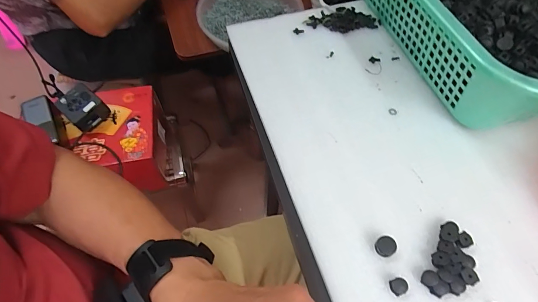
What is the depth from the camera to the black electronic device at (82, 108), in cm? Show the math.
Opposite edges: (67, 91), (99, 124)
Actual span parallel to the image plane ≈ 9.6 cm
Apparent span = √((99 - 67)² + (124 - 91)²) = 46 px
Focal length ≈ 340 px
Depth = focal length · actual span / apparent span = 340 · 9.6 / 46 = 71.0 cm
